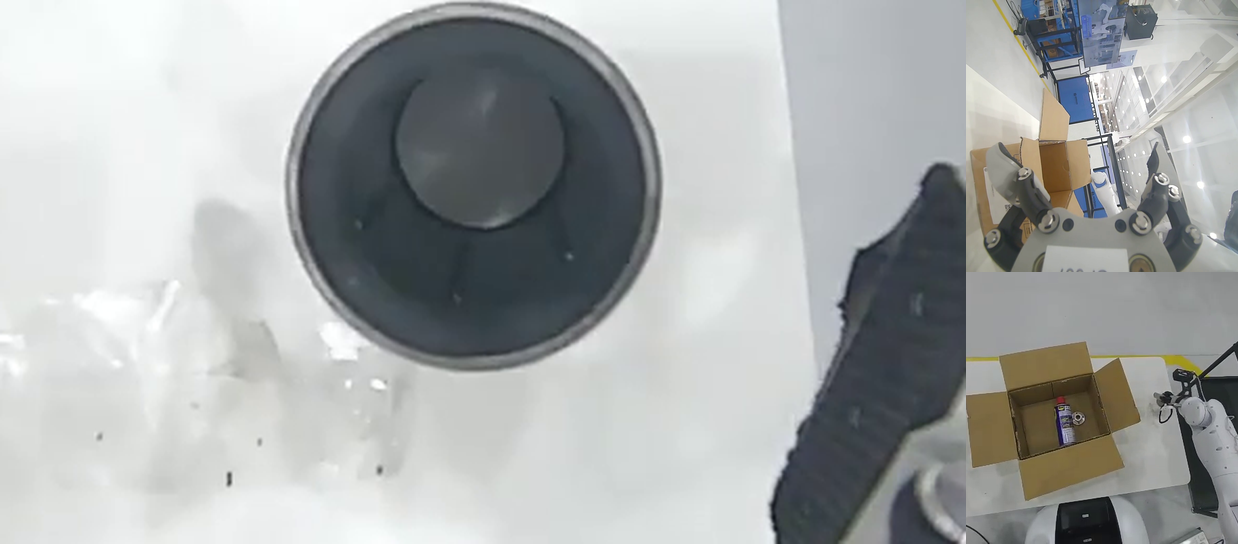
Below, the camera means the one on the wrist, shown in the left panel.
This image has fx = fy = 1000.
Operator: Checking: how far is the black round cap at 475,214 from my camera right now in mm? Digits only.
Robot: 150
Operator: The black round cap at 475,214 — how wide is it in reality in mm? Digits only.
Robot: 49
